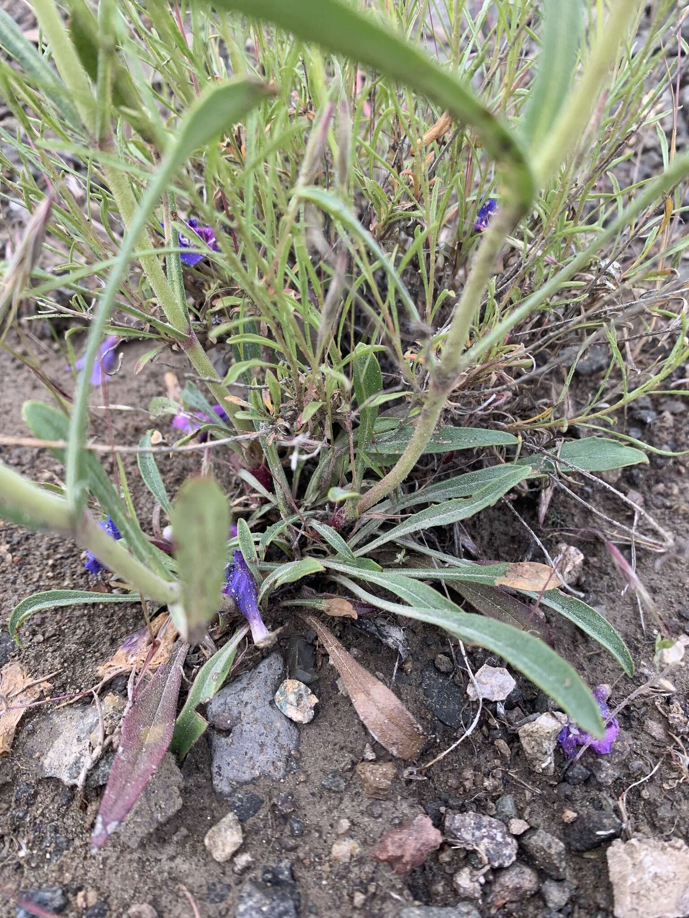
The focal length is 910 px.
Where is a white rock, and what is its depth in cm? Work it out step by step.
Pixel: (542, 741)
Edge pixels: (534, 771), (548, 711)
Size in pixels = √((548 − 534)² + (771 − 711)²) = 62 px
Physical size ≈ 1.8 cm
Distance = focal length × physical size ÷ size in pixels = 910 × 1.8 ÷ 62 = 26.4 cm
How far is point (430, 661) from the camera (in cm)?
27.4
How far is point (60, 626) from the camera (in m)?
0.288
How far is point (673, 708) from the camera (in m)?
0.266
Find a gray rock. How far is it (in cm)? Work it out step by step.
Pixel: (250, 729)
Edge pixels: (230, 795), (272, 654)
Size in pixels = √((272 − 230)² + (795 − 654)²) = 147 px
Physical size ≈ 4.2 cm
Distance = focal length × physical size ÷ size in pixels = 910 × 4.2 ÷ 147 = 26.0 cm
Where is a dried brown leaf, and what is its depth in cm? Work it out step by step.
Pixel: (372, 699)
Edge pixels: (306, 615), (416, 755)
Size in pixels = √((416 − 306)² + (755 − 615)²) = 178 px
Physical size ≈ 5.0 cm
Distance = focal length × physical size ÷ size in pixels = 910 × 5.0 ÷ 178 = 25.6 cm
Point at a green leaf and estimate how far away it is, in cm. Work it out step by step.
Pixel: (504, 647)
Edge pixels: (357, 572), (600, 713)
Size in pixels = √((600 − 357)² + (713 − 572)²) = 281 px
Physical size ≈ 6.5 cm
Distance = focal length × physical size ÷ size in pixels = 910 × 6.5 ÷ 281 = 21.0 cm
